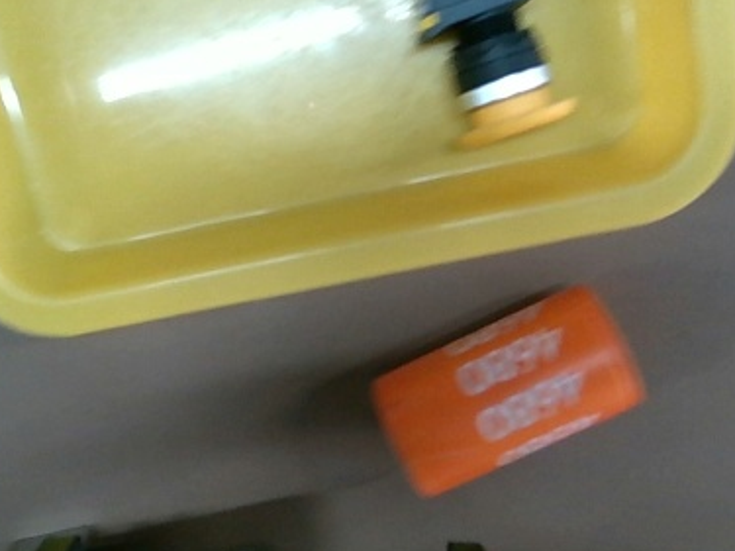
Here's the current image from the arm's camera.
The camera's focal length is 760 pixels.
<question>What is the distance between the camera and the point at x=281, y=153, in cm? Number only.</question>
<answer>27.2</answer>
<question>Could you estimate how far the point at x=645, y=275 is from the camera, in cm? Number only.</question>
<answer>28.5</answer>
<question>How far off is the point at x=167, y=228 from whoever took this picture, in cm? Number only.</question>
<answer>27.6</answer>
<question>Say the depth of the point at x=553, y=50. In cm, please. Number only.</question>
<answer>26.8</answer>
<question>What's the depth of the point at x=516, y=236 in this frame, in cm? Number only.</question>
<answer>25.8</answer>
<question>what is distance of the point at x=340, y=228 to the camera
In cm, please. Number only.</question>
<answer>26.2</answer>
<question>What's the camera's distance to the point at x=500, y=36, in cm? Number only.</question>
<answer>24.0</answer>
